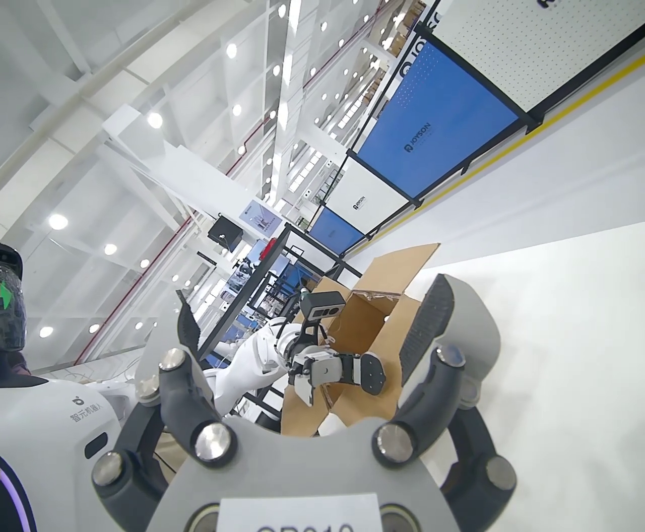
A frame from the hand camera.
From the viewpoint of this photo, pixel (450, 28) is 1.586 m away.
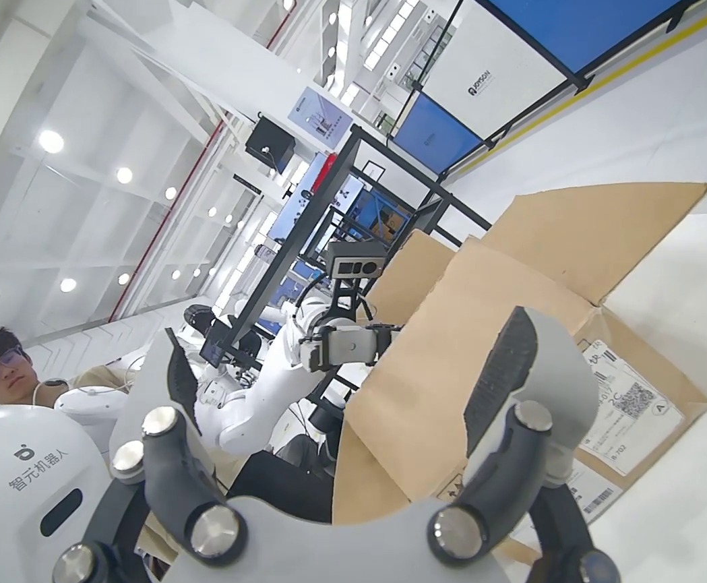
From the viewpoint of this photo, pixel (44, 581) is 0.289 m away.
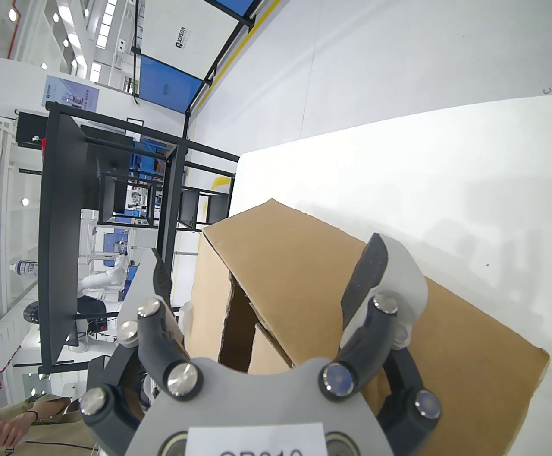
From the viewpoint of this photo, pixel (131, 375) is 0.072 m away.
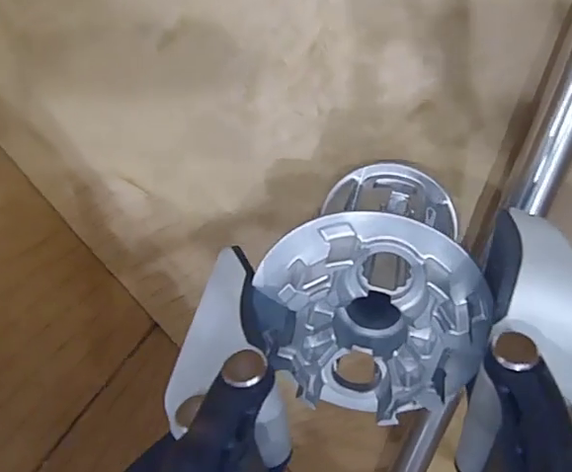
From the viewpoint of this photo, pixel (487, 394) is 0.082 m away.
